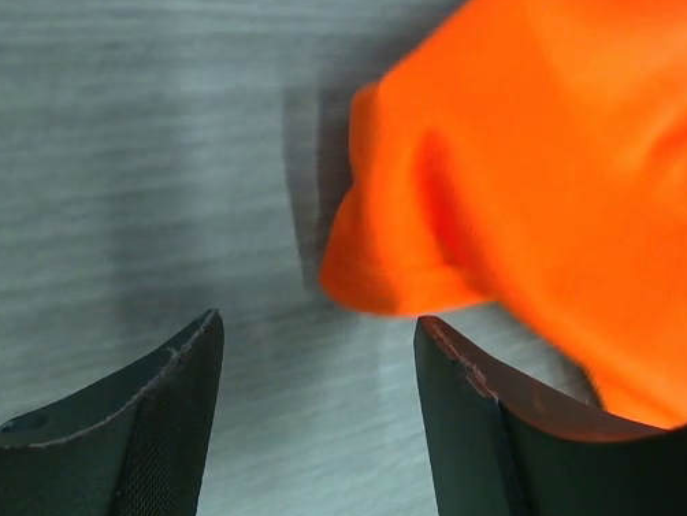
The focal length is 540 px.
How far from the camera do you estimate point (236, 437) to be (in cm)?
15.9

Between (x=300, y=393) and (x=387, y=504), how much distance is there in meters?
0.053

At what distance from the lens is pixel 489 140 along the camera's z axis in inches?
6.02

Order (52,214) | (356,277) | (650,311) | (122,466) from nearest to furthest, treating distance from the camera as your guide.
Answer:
(122,466), (52,214), (356,277), (650,311)

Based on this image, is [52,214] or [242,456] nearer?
[52,214]

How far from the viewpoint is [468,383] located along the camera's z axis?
96 millimetres

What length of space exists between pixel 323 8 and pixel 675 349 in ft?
0.549

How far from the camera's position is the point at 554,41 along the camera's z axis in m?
0.169

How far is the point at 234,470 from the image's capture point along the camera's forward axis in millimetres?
159

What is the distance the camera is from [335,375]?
0.170 meters

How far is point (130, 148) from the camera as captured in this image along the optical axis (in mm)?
142

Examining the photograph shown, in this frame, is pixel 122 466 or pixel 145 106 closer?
pixel 122 466

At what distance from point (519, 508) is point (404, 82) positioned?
0.340ft

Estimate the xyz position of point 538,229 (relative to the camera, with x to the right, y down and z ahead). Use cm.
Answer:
(6.1, -0.9, 16.9)

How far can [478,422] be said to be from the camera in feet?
0.296

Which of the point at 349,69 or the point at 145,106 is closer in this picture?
the point at 145,106

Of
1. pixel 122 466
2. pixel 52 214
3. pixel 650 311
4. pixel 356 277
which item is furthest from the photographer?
pixel 650 311

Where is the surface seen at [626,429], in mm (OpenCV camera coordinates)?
(37, 22, 70)

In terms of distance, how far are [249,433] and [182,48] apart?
4.40 inches

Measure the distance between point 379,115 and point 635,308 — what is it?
11.9 cm

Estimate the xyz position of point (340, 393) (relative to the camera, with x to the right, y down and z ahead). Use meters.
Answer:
(-0.001, 0.043, 0.171)

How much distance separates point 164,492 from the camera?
0.304ft

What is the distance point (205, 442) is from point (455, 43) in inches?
4.85
